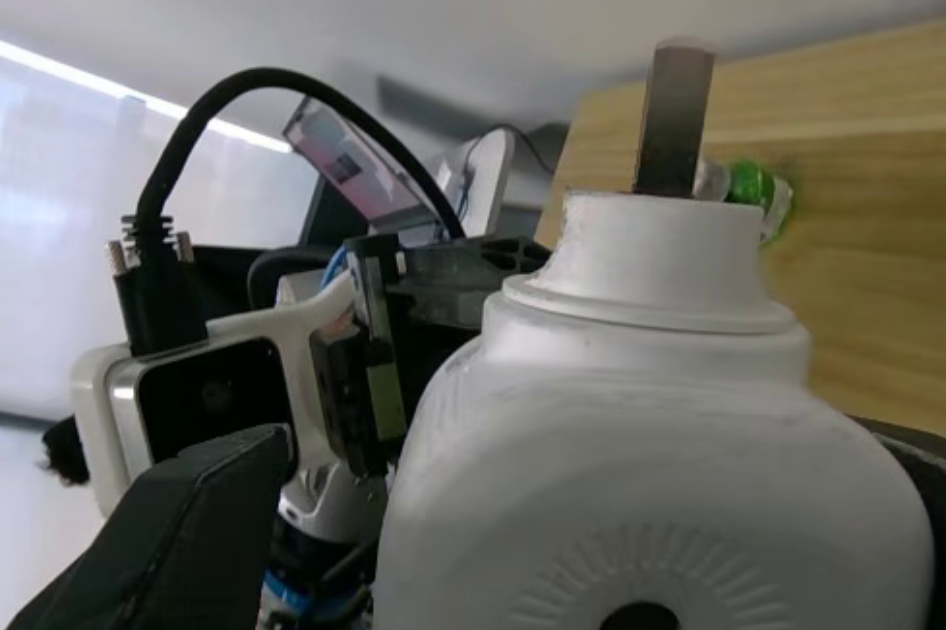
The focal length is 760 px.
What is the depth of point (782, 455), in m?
0.073
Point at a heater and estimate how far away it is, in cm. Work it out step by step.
Pixel: (643, 619)
Edge pixels: (387, 511), (925, 511)
Apparent size = 925 − 387 = 538 px
Actual size ≈ 5.4 cm
Distance = focal length × actual size / apparent size = 760 × 5.4 / 538 = 7.6 cm
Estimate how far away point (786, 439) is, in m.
0.073
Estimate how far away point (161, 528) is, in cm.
7.0
